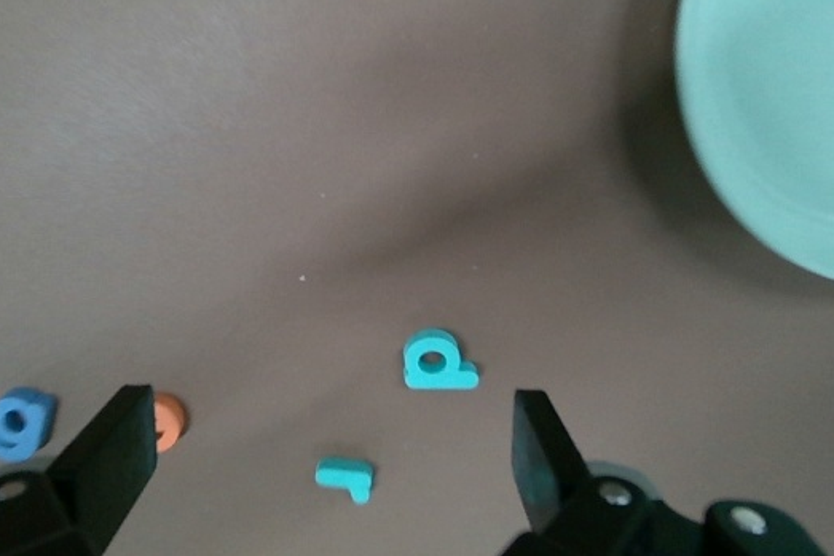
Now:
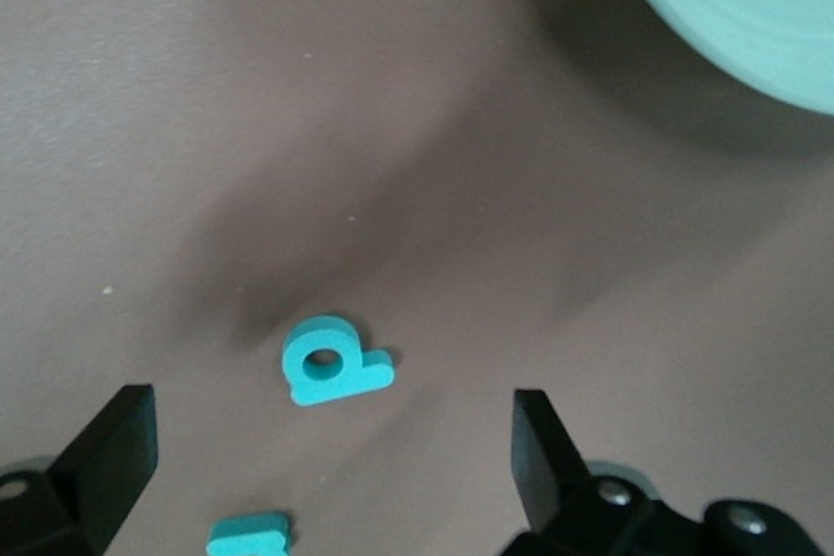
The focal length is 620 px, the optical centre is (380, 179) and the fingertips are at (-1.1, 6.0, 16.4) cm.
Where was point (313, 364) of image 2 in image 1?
[424, 360]
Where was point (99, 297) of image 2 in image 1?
[293, 282]
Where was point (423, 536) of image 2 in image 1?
[465, 507]
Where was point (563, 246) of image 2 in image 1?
[615, 319]
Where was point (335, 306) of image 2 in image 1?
[447, 324]
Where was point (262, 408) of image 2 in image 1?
[382, 384]
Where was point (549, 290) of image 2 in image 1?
[600, 348]
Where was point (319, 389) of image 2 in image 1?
[425, 379]
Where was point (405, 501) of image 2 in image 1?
[461, 476]
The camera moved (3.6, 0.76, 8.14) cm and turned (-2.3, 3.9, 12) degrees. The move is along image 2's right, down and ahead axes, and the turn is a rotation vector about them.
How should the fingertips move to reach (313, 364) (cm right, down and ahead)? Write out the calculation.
In image 1: (424, 360)
Lens distortion: small
With the camera's turn undone = (424, 360) rotated by (2.3, -3.9, -12) degrees = (415, 324)
Parallax in x = 415 - 313 = 102 px
Pixels from centre = 415 - 380 = 35 px
Depth = (focal length * move right - pixels from centre * move ahead) / parallax = (620 * 3.6 - 35 * 8.14) / 102 = (2232 - 284.9) / 102 = 1947.1 / 102 = 19.1 cm
Right of the camera = (x - centre x) * depth / focal length = (313 - 380) * 19.1 / 620 = -2.1 cm
Down from the camera = (y - centre y) * depth / focal length = (364 - 179) * 19.1 / 620 = 5.7 cm
From the fingertips = (right, down, depth) - fingertips = (-2.1, 5.7, 19.1) - (-1.1, 6.0, 16.4) = (-1.0, -0.3, 2.7) cm
Between the fingers? no
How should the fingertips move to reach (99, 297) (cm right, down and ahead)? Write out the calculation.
In image 1: (293, 282)
Lens distortion: small
With the camera's turn undone = (293, 282) rotated by (2.3, -3.9, -12) degrees = (271, 278)
Parallax in x = 271 - 99 = 172 px
Pixels from centre = 271 - 380 = -109 px
Depth = (focal length * move right - pixels from centre * move ahead) / parallax = (620 * 3.6 - (-109) * 8.14) / 172 = (2232 - (-887.26)) / 172 = 3119.26 / 172 = 18.1 cm
Right of the camera = (x - centre x) * depth / focal length = (99 - 380) * 18.1 / 620 = -8.2 cm
Down from the camera = (y - centre y) * depth / focal length = (297 - 179) * 18.1 / 620 = 3.4 cm
From the fingertips = (right, down, depth) - fingertips = (-8.2, 3.4, 18.1) - (-1.1, 6.0, 16.4) = (-7.1, -2.6, 1.7) cm
Between the fingers? no
